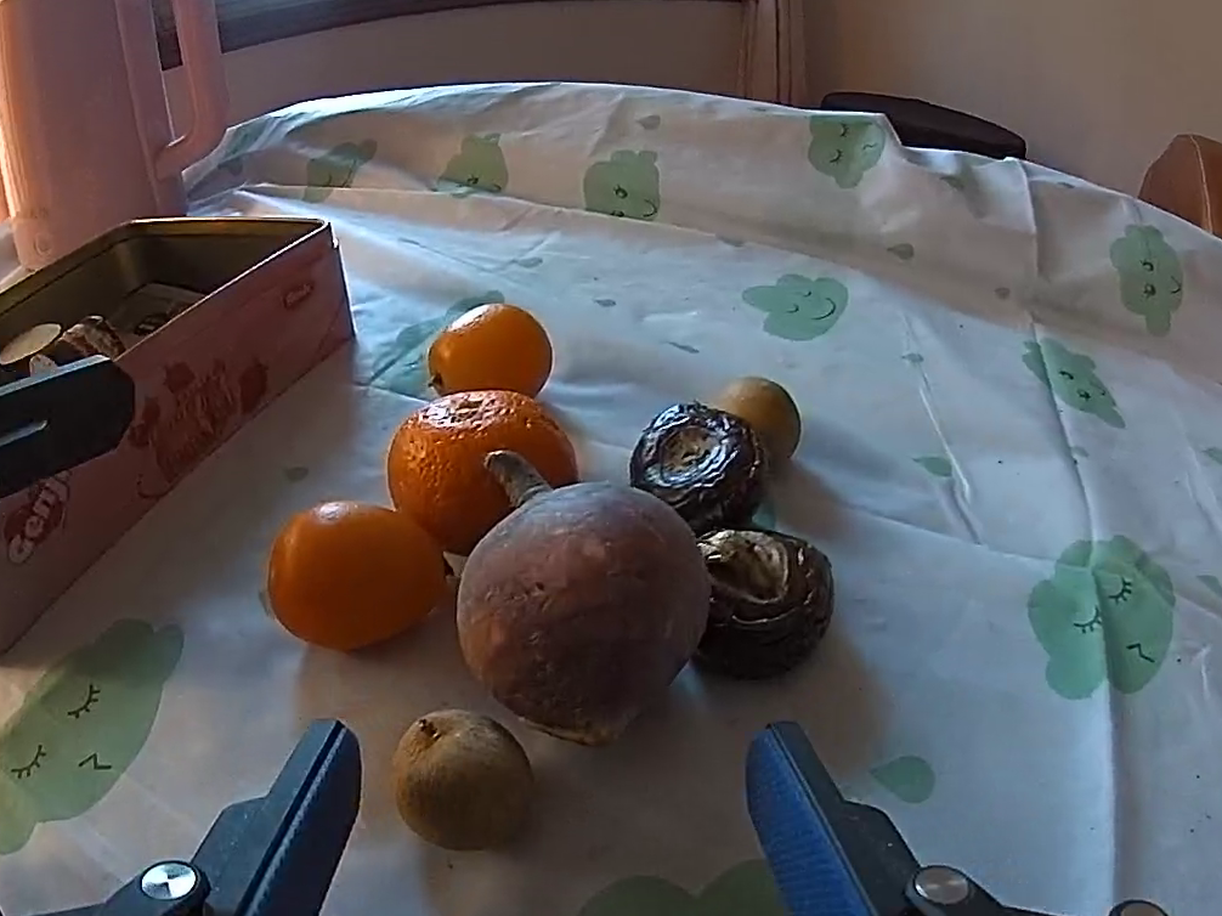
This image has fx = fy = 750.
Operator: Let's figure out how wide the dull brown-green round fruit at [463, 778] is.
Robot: 24 mm.
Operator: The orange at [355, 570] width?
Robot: 40 mm.
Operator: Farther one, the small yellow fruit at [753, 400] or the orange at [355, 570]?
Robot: The small yellow fruit.
